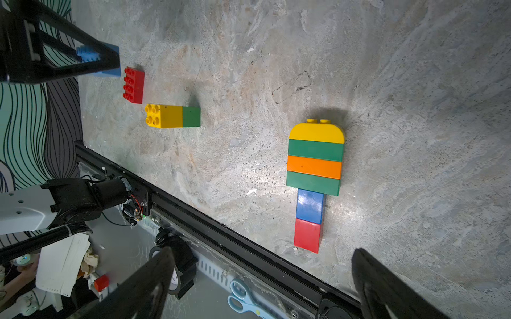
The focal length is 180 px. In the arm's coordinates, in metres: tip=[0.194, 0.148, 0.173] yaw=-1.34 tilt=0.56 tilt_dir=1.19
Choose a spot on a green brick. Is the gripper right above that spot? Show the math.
Green brick: pixel (313, 183)
Spot straight below the gripper: (313, 186)
Gap right in the image ≈ -0.001 m
Gap up in the image ≈ 0.003 m
Image right, in the arm's axes = (cos(yaw), sin(yaw)) = (cos(-1.34), sin(-1.34)) = (0.229, -0.973)
Image up, in the arm's axes = (-sin(yaw), cos(yaw)) = (0.973, 0.229)
Move = gap right * image right + gap up * image up = -0.001 * (0.229, -0.973) + 0.003 * (0.973, 0.229) = (0.003, 0.002) m
New position = tip + move = (0.194, 0.148) + (0.003, 0.002) = (0.197, 0.150) m
Length of the move = sqrt(0.003^2 + 0.002^2) = 0.004 m
Lined up (within 0.02 m)? 0.004 < 0.02, so yes
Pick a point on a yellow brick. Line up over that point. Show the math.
Yellow brick: pixel (164, 115)
Spot straight below the gripper: (313, 186)
Gap right in the image ≈ -0.215 m
Gap up in the image ≈ 0.081 m
Image right, in the arm's axes = (cos(yaw), sin(yaw)) = (cos(-1.34), sin(-1.34)) = (0.229, -0.973)
Image up, in the arm's axes = (-sin(yaw), cos(yaw)) = (0.973, 0.229)
Move = gap right * image right + gap up * image up = -0.215 * (0.229, -0.973) + 0.081 * (0.973, 0.229) = (0.030, 0.228) m
New position = tip + move = (0.194, 0.148) + (0.030, 0.228) = (0.224, 0.376) m
Length of the move = sqrt(0.030^2 + 0.228^2) = 0.230 m
Lined up to begin with (within 0.02 m)? 0.230 >= 0.02, so no
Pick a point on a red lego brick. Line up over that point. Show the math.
Red lego brick: pixel (134, 79)
Spot straight below the gripper: (313, 186)
Gap right in the image ≈ -0.374 m
Gap up in the image ≈ 0.157 m
Image right, in the arm's axes = (cos(yaw), sin(yaw)) = (cos(-1.34), sin(-1.34)) = (0.229, -0.973)
Image up, in the arm's axes = (-sin(yaw), cos(yaw)) = (0.973, 0.229)
Move = gap right * image right + gap up * image up = -0.374 * (0.229, -0.973) + 0.157 * (0.973, 0.229) = (0.067, 0.400) m
New position = tip + move = (0.194, 0.148) + (0.067, 0.400) = (0.261, 0.548) m
Length of the move = sqrt(0.067^2 + 0.400^2) = 0.406 m
Lined up to begin with (within 0.02 m)? 0.406 >= 0.02, so no
